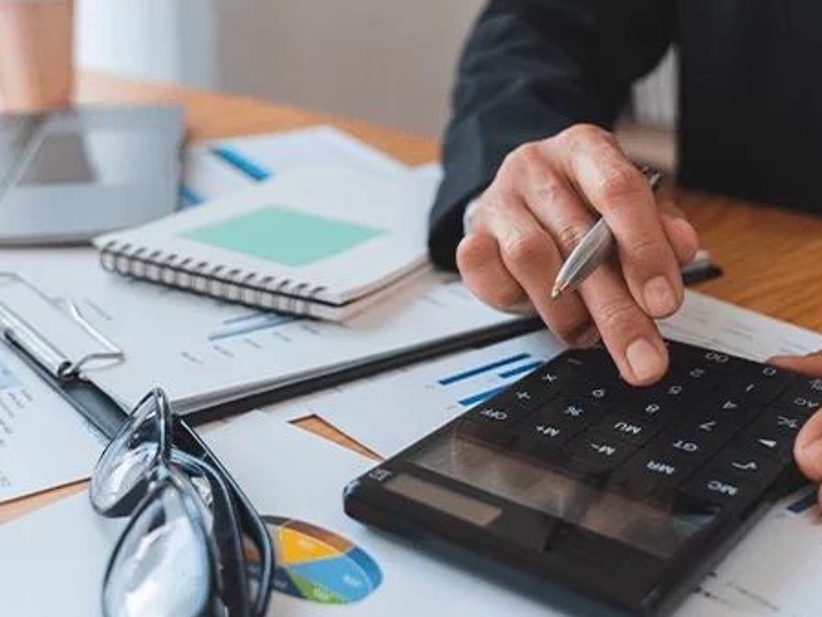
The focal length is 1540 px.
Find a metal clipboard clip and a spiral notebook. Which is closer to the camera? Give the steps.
Metal clipboard clip: pixel (30, 332), depth ≈ 60.3 cm
Spiral notebook: pixel (290, 244), depth ≈ 68.5 cm
Compare the depths: 60.3 < 68.5
Answer: metal clipboard clip
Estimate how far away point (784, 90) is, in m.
0.927
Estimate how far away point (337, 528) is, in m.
0.478
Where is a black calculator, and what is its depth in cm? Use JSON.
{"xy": [601, 480], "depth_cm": 48.0}
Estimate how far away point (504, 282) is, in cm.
61.5
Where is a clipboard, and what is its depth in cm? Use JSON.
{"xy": [116, 414], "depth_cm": 54.6}
